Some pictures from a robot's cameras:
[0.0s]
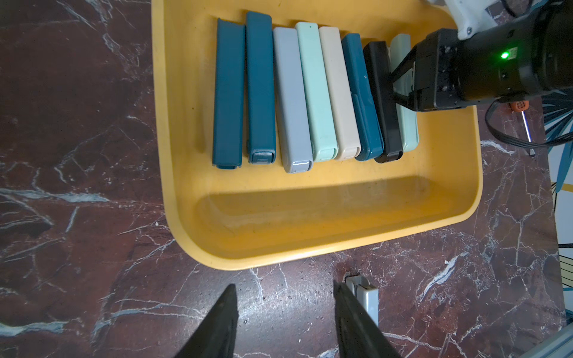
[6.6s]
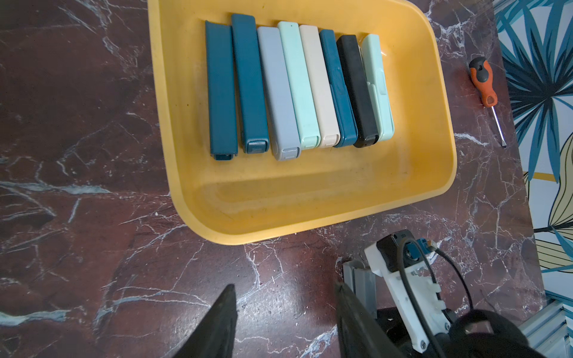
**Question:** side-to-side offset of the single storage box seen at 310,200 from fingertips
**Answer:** I'd say 33 mm right.

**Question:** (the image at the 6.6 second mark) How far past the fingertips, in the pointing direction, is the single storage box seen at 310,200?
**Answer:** The single storage box seen at 310,200 is 160 mm ahead.

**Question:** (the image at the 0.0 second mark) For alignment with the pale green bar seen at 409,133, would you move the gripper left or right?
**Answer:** right

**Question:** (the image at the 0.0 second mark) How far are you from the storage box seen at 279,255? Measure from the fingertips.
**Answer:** Around 67 mm, I'd say.

